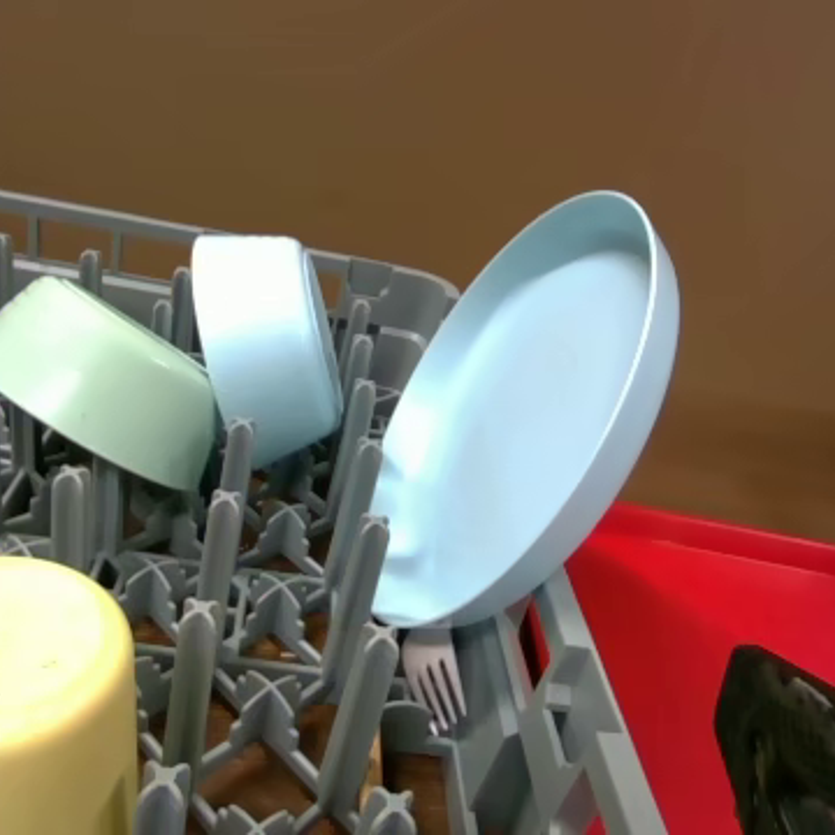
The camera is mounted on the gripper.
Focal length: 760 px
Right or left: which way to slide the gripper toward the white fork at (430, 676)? Looks like right.
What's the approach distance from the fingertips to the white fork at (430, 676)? 14.5 cm in the pointing direction.
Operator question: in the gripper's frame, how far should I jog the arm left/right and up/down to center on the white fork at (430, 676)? Move 2.9 cm to the right and 14.3 cm down.
